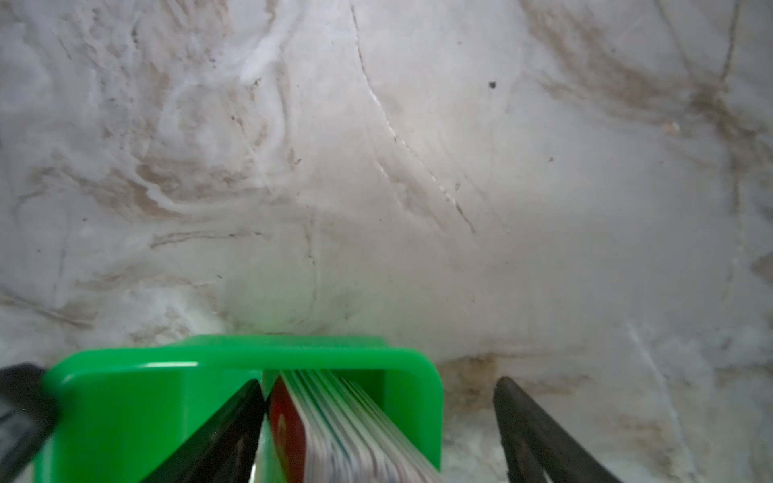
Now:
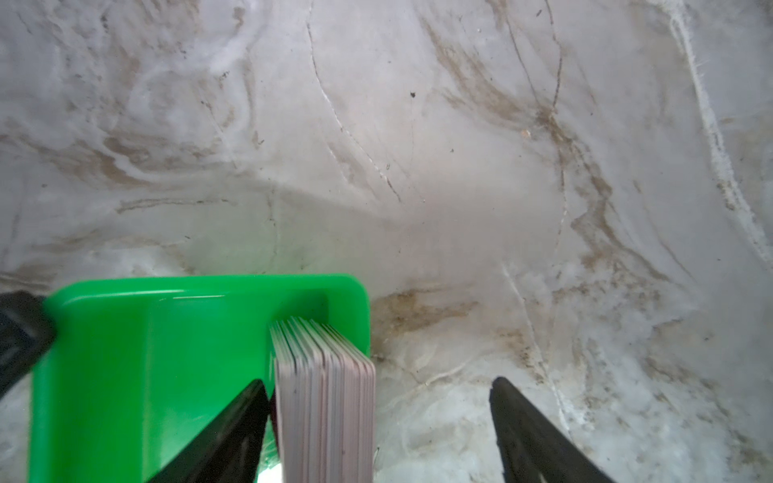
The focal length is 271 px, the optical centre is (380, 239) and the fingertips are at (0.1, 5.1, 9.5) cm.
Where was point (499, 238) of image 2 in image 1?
[624, 285]
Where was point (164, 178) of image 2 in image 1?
[195, 208]
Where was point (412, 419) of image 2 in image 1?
out of view
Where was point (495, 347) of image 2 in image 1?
[615, 443]
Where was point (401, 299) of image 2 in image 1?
[475, 364]
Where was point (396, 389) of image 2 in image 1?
[467, 481]
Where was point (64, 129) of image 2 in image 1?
[101, 158]
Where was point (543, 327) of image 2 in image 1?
[698, 421]
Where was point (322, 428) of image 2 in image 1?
out of view
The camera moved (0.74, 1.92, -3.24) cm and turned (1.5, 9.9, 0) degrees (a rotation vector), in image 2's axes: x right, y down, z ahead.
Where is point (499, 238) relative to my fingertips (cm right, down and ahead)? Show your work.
In image 1: (624, 285)
Lens distortion: small
Without the rotation = (624, 285) rotated by (-1.5, -9.9, 0) degrees = (551, 286)
Parallax in x = 551 - 499 = 52 px
Pixels from centre = 551 - 380 = 171 px
Depth = (focal length · move right - pixels from centre · move ahead) / parallax = (271 · 0.74 - 171 · (-3.24)) / 52 = (200.54 - (-554.04)) / 52 = 754.58 / 52 = 14.5 cm
Right of the camera = (x - centre x) · depth / focal length = (499 - 380) · 14.5 / 271 = 6.4 cm
Down from the camera = (y - centre y) · depth / focal length = (238 - 239) · 14.5 / 271 = -0.1 cm
From the fingertips = (right, down, depth) - fingertips = (6.4, -0.1, 14.5) - (0.1, 5.1, 9.5) = (6.3, -5.2, 5.0) cm
If I closed now, would that point be between the fingertips? no
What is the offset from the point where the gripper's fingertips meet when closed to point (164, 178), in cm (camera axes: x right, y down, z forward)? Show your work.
In image 1: (195, 208)
Lens distortion: small
Without the rotation = (195, 208) rotated by (-1.5, -9.9, 0) degrees = (117, 211)
Parallax in x = 117 - 164 = -47 px
Pixels from centre = 117 - 380 = -263 px
Depth = (focal length · move right - pixels from centre · move ahead) / parallax = (271 · 0.74 - (-263) · (-3.24)) / (-47) = (200.54 - 852.12) / (-47) = -651.58 / (-47) = 13.9 cm
Right of the camera = (x - centre x) · depth / focal length = (164 - 380) · 13.9 / 271 = -11.1 cm
Down from the camera = (y - centre y) · depth / focal length = (178 - 239) · 13.9 / 271 = -3.1 cm
From the fingertips = (right, down, depth) - fingertips = (-11.1, -3.1, 13.9) - (0.1, 5.1, 9.5) = (-11.2, -8.2, 4.4) cm
If I closed now, would that point be between the fingertips? no
